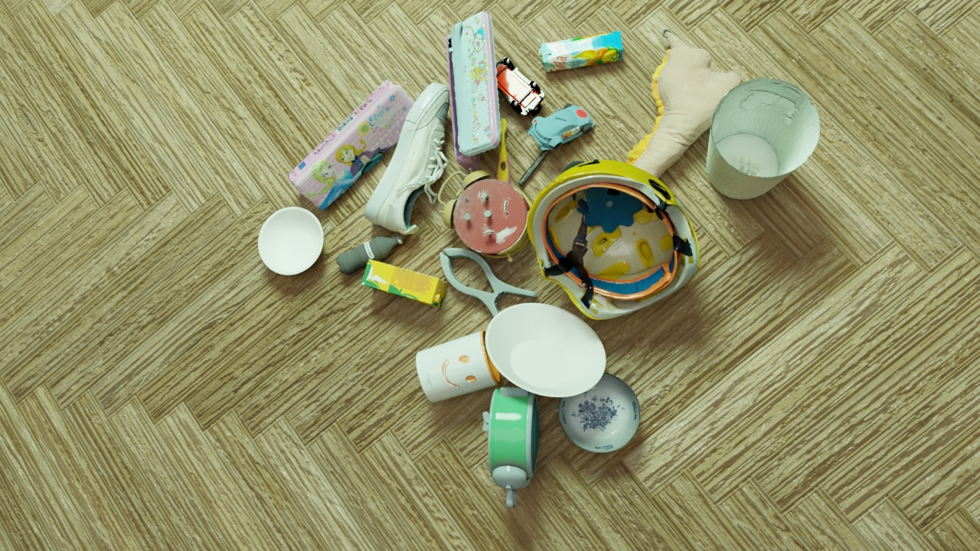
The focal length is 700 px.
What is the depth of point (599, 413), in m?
0.986
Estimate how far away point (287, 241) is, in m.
1.114
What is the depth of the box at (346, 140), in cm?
113.6
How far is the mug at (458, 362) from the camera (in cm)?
103.7
